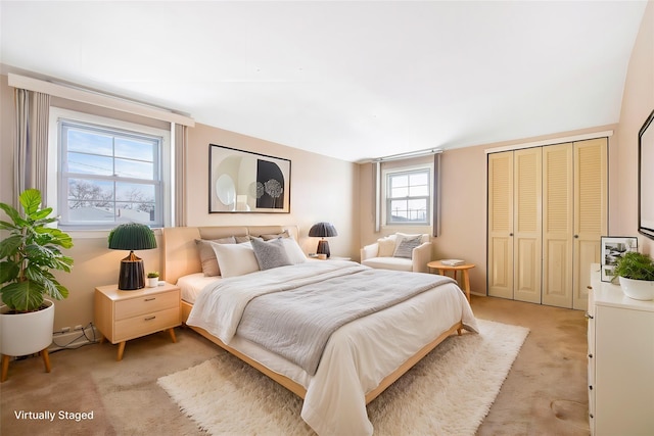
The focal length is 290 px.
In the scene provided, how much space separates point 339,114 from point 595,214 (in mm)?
3403

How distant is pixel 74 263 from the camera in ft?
8.62

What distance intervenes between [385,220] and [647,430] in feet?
14.4

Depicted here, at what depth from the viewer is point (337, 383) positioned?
4.92 feet

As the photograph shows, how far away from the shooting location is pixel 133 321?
8.09 ft

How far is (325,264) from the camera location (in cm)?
330

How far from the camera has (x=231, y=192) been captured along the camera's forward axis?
12.6 feet

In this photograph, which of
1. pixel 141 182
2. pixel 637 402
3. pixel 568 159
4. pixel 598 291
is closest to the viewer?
pixel 637 402

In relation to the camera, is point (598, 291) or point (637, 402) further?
point (598, 291)

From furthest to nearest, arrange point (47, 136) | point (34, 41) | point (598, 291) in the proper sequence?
point (47, 136) → point (34, 41) → point (598, 291)

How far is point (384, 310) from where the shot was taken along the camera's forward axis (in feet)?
6.57

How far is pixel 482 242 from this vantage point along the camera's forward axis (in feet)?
14.5

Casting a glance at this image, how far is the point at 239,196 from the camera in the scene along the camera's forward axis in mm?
3922

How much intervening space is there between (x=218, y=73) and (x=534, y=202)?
4.26 meters

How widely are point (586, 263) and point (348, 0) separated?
414cm

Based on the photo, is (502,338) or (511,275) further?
(511,275)

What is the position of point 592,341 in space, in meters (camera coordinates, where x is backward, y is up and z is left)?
(-1.64, -0.71, -1.51)

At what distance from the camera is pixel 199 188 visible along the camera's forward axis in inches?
139

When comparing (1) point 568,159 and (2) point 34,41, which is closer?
(2) point 34,41

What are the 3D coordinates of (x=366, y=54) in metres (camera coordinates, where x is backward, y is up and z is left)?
(-2.24, 1.27, -0.31)

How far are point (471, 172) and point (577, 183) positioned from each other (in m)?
1.29

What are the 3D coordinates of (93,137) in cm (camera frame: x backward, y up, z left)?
(-288, 81, 233)

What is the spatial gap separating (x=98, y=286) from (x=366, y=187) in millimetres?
4489
